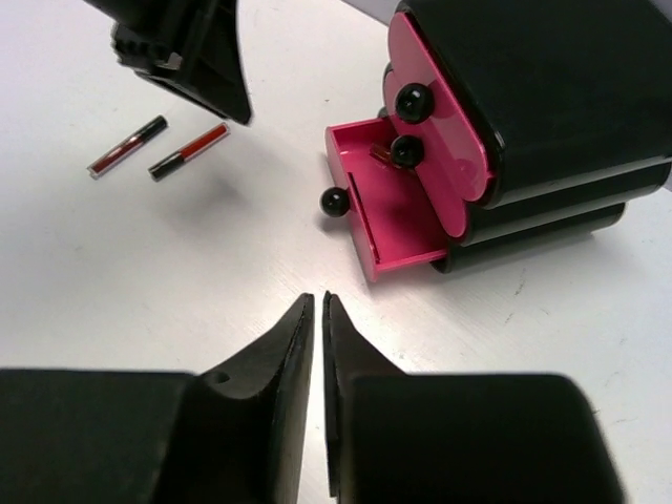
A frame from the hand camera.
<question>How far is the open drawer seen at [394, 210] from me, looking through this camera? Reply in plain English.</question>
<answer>Approximately 43.5cm.</answer>
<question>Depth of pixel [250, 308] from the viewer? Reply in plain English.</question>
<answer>Around 39.6cm.</answer>
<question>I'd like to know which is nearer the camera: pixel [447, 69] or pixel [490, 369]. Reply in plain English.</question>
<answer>Pixel [447, 69] sits closer.</answer>
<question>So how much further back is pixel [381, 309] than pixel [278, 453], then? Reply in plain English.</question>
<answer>by 34.1cm</answer>
